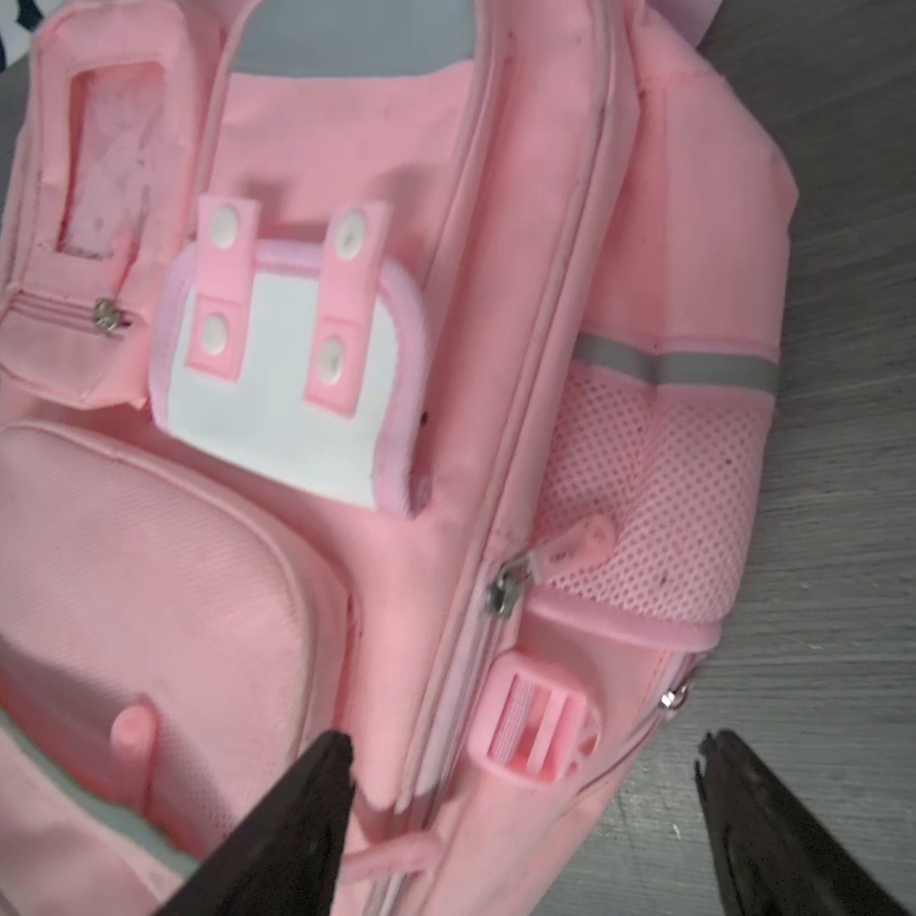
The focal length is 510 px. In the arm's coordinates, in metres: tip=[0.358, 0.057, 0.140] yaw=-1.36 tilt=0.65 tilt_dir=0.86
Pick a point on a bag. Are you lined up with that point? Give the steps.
Bag: at (305, 556)
Spot straight below the gripper: (604, 667)
Gap right in the picture ≈ -0.078 m
Gap up in the picture ≈ 0.027 m
Picture right, in the arm's axes = (cos(yaw), sin(yaw)) = (cos(-1.36), sin(-1.36)) = (0.209, -0.978)
Picture up, in the arm's axes = (-sin(yaw), cos(yaw)) = (0.978, 0.209)
Move = gap right × picture right + gap up × picture up = -0.078 × (0.209, -0.978) + 0.027 × (0.978, 0.209) = (0.010, 0.082) m
Target = tip + move = (0.358, 0.057) + (0.010, 0.082) = (0.368, 0.139) m
Length of the move = √(0.010² + 0.082²) = 0.083 m
Lined up (within 0.02 m)? 0.083 ≥ 0.02, so no
